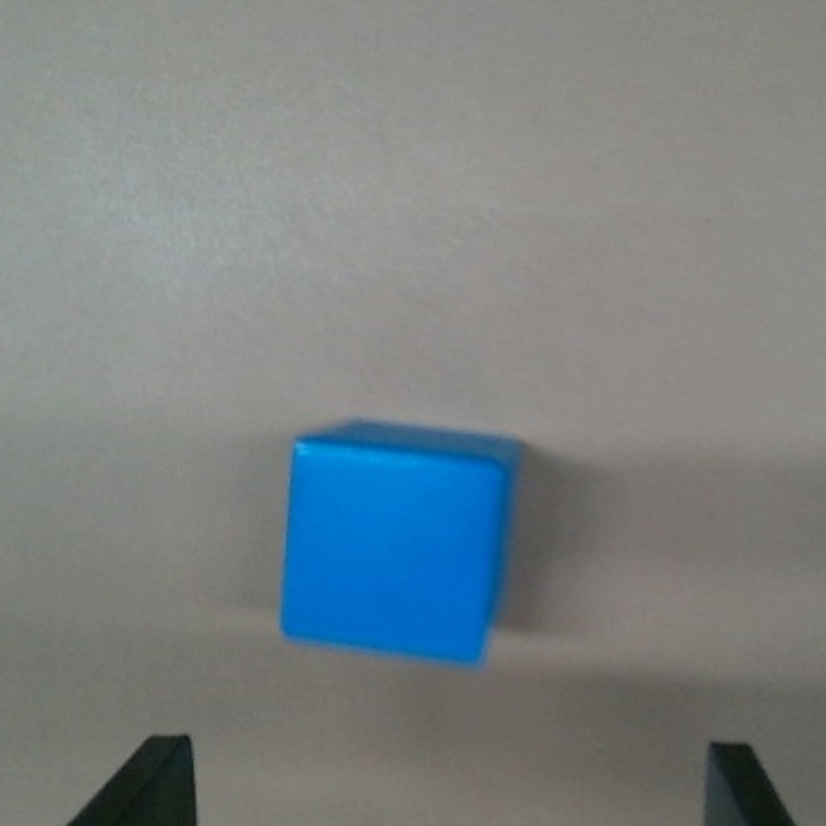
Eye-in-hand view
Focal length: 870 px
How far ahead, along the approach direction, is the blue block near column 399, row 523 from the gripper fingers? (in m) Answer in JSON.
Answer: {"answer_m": 0.046}
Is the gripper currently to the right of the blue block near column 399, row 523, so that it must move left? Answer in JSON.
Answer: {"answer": true}
